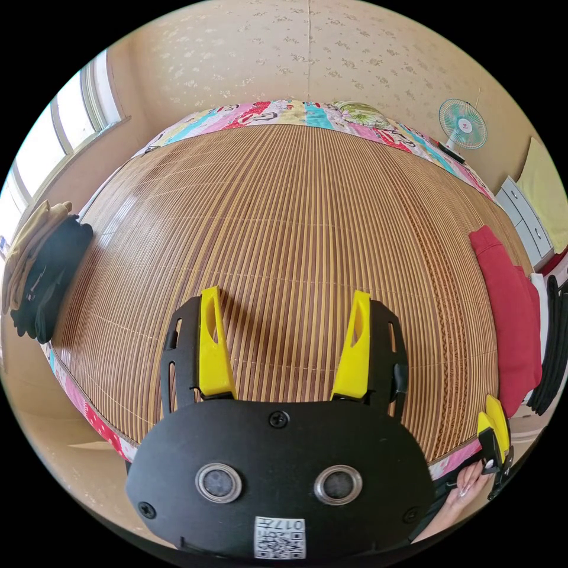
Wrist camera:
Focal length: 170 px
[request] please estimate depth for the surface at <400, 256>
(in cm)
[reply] 22.1
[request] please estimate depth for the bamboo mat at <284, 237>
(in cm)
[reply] 22.8
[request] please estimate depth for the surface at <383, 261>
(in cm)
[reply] 21.5
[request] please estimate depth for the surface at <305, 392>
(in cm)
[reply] 14.9
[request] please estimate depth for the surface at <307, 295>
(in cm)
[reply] 19.3
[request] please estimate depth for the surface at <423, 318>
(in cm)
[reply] 17.9
